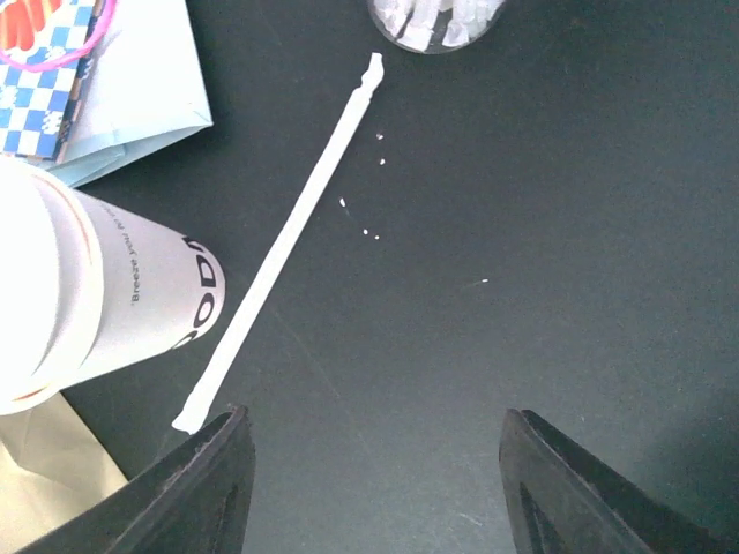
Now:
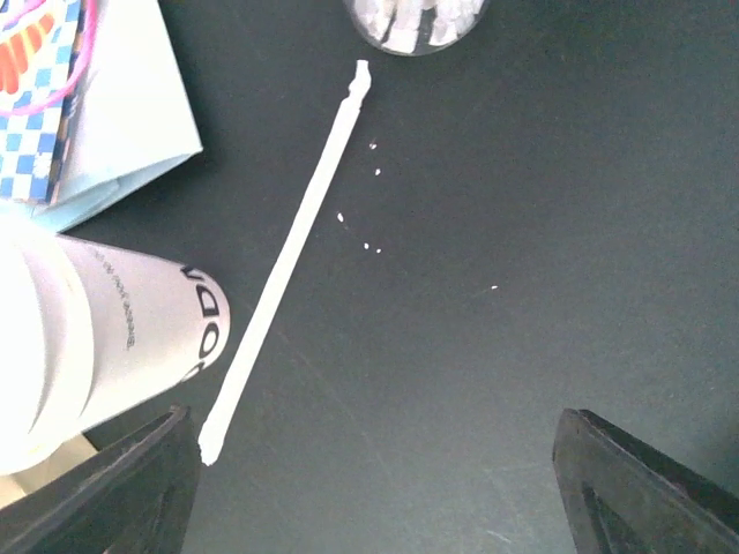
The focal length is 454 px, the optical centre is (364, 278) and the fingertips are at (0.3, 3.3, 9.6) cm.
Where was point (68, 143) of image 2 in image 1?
[79, 105]
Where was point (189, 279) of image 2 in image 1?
[191, 249]
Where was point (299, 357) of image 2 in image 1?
[290, 334]
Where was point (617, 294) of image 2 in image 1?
[598, 296]
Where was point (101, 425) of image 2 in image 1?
[87, 381]
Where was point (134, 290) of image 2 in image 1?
[142, 251]
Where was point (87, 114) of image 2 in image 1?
[100, 78]
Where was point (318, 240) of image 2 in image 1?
[319, 222]
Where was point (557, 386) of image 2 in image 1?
[537, 378]
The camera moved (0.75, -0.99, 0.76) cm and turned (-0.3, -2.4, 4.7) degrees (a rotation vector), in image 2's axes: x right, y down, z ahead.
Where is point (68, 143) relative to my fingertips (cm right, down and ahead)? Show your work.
Same point in image 1: (79, 105)
Lens distortion: small
With the camera's turn undone = (79, 105) rotated by (0.3, 2.4, -4.7) degrees = (91, 129)
Disparity in x = 91 - 68 = 23 px
Pixels from centre = 91 - 364 = -273 px
Depth = (focal length * move right - pixels from centre * move ahead) / disparity = (454 * 0.75 - (-273) * 0.76) / 23 = (340.5 - (-207.48)) / 23 = 547.98 / 23 = 23.8 cm
Right of the camera: about -15.8 cm
Down from the camera: about -7.2 cm
Offset = (right, down, depth) - fingertips = (-15.8, -7.2, 23.8) - (0.3, 3.3, 9.6) = (-16.1, -10.5, 14.2) cm
Is that point where the fingertips would close? no
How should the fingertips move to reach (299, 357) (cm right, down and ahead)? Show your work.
Same point in image 1: (290, 334)
Lens distortion: small
With the camera's turn undone = (290, 334) rotated by (0.3, 2.4, -4.7) degrees = (314, 336)
Disparity in y = 336 - 357 = -21 px
Pixels from centre = 336 - 278 = 58 px
Depth = (focal length * move down - pixels from centre * move ahead) / disparity = (454 * (-0.99) - 58 * 0.76) / (-21) = (-449.46 - 44.08) / (-21) = -493.54 / (-21) = 23.5 cm
Right of the camera = (x - centre x) * depth / focal length = (299 - 364) * 23.5 / 454 = -3.4 cm
Down from the camera = (y - centre y) * depth / focal length = (357 - 278) * 23.5 / 454 = 4.1 cm
Offset = (right, down, depth) - fingertips = (-3.4, 4.1, 23.5) - (0.3, 3.3, 9.6) = (-3.7, 0.8, 13.9) cm
Is that point where the fingertips would close? no
